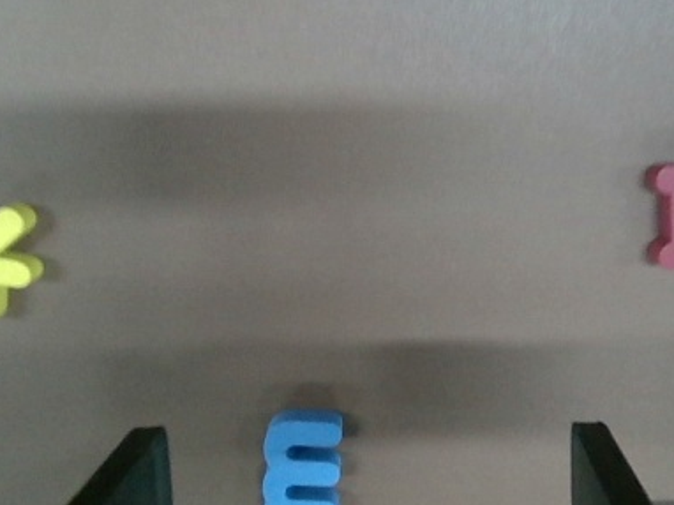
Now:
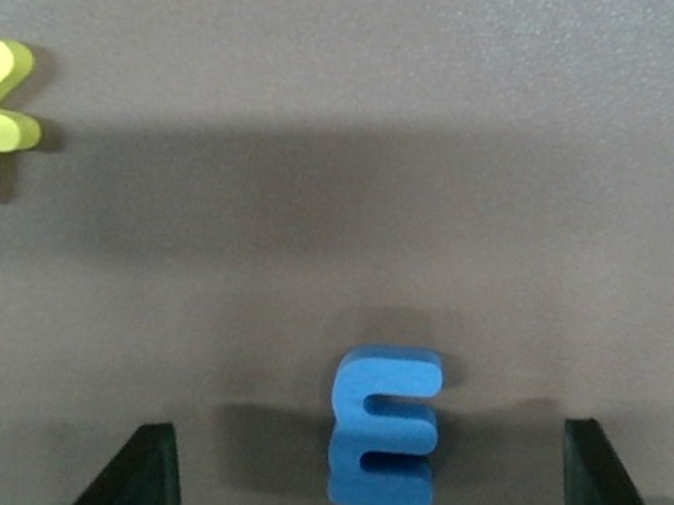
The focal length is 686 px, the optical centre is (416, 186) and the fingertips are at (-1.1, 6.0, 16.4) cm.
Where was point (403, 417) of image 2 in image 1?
[315, 461]
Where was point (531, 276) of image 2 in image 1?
[407, 358]
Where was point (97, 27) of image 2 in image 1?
[85, 191]
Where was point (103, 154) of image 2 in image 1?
[91, 281]
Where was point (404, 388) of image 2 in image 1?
[315, 441]
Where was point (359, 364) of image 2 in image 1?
[282, 424]
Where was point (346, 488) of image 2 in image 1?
out of view
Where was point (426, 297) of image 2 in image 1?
[330, 375]
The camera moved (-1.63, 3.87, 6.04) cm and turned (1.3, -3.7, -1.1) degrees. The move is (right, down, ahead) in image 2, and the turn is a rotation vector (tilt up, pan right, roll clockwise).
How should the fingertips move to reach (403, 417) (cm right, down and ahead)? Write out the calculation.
Same point in image 1: (315, 461)
Lens distortion: small
Corrected for the turn = (315, 461) rotated by (-1.3, 3.7, 1.1) degrees = (354, 475)
Disparity in y = 475 − 417 = 58 px
Pixels from centre = 475 − 186 = 289 px
Depth = (focal length × move down − pixels from centre × move ahead) / disparity = (686 × 3.87 − 289 × 6.04) / 58 = (2654.82 − 1745.56) / 58 = 909.26 / 58 = 15.7 cm
Right of the camera = (x − centre x) × depth / focal length = (403 − 416) × 15.7 / 686 = -0.3 cm
Down from the camera = (y − centre y) × depth / focal length = (417 − 186) × 15.7 / 686 = 5.3 cm
Offset = (right, down, depth) − fingertips = (-0.3, 5.3, 15.7) − (-1.1, 6.0, 16.4) = (0.8, -0.7, -0.7) cm
If I closed now, would that point be between the fingertips? yes
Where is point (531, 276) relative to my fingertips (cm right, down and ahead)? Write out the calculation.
Same point in image 1: (407, 358)
Lens distortion: small
Corrected for the turn = (407, 358) rotated by (-1.3, 3.7, 1.1) degrees = (448, 375)
Disparity in y = 375 − 276 = 99 px
Pixels from centre = 375 − 186 = 189 px
Depth = (focal length × move down − pixels from centre × move ahead) / disparity = (686 × 3.87 − 189 × 6.04) / 99 = (2654.82 − 1141.56) / 99 = 1513.26 / 99 = 15.3 cm
Right of the camera = (x − centre x) × depth / focal length = (531 − 416) × 15.3 / 686 = 2.6 cm
Down from the camera = (y − centre y) × depth / focal length = (276 − 186) × 15.3 / 686 = 2.0 cm
Offset = (right, down, depth) − fingertips = (2.6, 2.0, 15.3) − (-1.1, 6.0, 16.4) = (3.7, -4.0, -1.1) cm
If I closed now, would that point be between the fingertips? no
